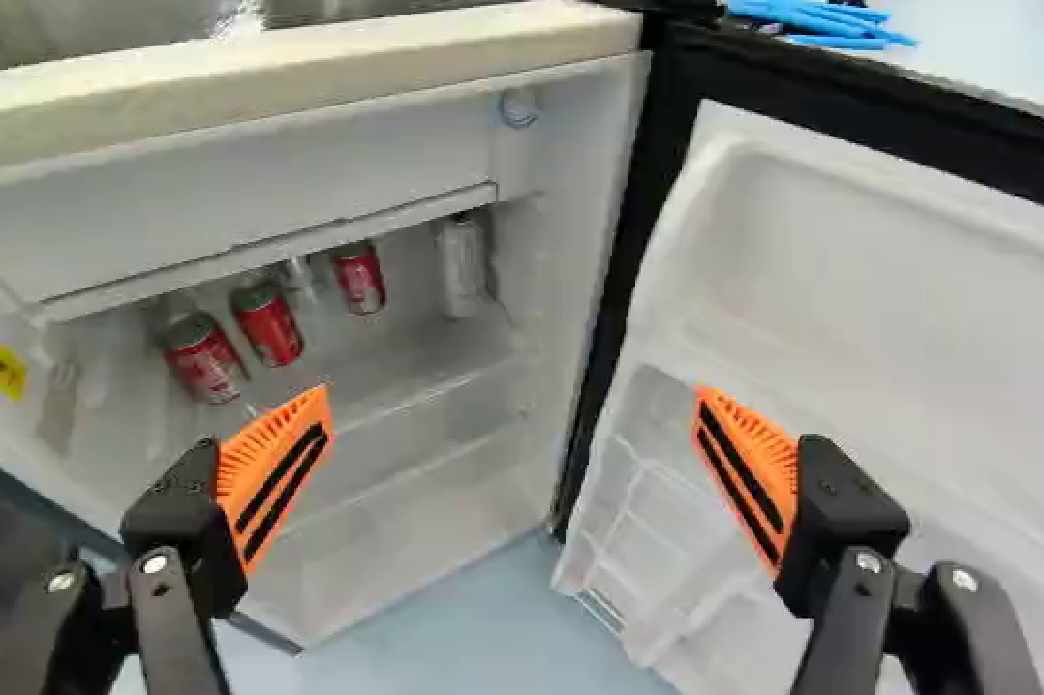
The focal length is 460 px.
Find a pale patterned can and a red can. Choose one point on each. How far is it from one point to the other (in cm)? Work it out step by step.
Pale patterned can: pixel (202, 357), depth ≈ 48.6 cm
Red can: pixel (262, 312), depth ≈ 51.5 cm
Difference in the image plane ≈ 6.7 cm
Depth difference = 51.5 − 48.6 = 2.9 cm
Distance = √(difference in the image plane² + depth difference²) = √(6.7² + 2.9²) = 7.3 cm
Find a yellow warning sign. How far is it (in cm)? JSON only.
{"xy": [4, 370], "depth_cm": 27.2}
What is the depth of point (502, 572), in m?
0.76
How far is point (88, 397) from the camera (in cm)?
34.4
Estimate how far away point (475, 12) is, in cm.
24.5
